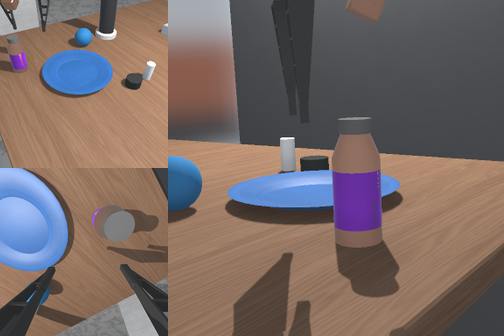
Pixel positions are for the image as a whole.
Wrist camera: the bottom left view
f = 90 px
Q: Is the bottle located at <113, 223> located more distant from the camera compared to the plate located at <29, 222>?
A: No
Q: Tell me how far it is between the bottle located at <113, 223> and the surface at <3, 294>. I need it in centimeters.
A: 41.5 centimeters
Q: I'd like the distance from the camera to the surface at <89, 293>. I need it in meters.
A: 0.287 meters
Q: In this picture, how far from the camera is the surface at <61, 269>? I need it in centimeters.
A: 24.9 centimeters
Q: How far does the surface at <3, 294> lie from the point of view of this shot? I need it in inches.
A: 11.8 inches
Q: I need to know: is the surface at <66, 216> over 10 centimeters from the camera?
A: Yes
